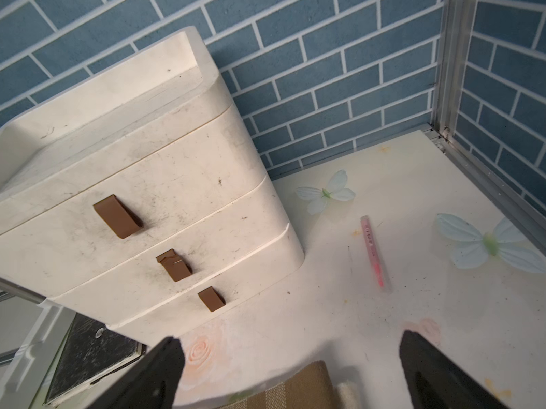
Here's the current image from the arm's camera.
- the pink pen at [372, 251] forward separation from the fingertips along the approach axis: 20.4cm
- sideways offset of the pink pen at [372, 251] from fingertips: 12.0cm right
